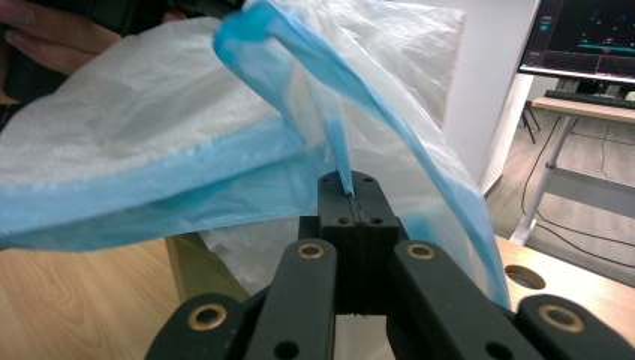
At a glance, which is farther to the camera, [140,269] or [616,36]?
[616,36]

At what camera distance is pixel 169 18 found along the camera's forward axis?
173 mm

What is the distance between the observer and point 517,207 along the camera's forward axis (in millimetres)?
2050

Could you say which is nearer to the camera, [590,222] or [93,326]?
[93,326]

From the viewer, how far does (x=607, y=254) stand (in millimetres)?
1645

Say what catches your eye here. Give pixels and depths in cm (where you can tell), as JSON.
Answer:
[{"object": "small olive container", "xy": [196, 264]}, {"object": "monitor", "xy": [587, 35], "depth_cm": 141.2}]

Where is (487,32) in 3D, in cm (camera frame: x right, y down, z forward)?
(82.6, -71.2, 156.5)

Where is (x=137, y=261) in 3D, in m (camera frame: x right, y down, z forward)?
(-0.223, 0.102, 0.403)

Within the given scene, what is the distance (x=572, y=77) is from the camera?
1478mm

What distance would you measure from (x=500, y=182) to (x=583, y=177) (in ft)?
2.82

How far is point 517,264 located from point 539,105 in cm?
111.9

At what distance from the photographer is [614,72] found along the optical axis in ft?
4.61

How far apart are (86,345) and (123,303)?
0.168ft

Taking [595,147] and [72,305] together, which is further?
[595,147]

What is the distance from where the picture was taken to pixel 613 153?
3304 mm

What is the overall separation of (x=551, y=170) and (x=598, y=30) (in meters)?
0.63

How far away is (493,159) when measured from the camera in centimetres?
189.9

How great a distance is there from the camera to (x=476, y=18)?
1.57m
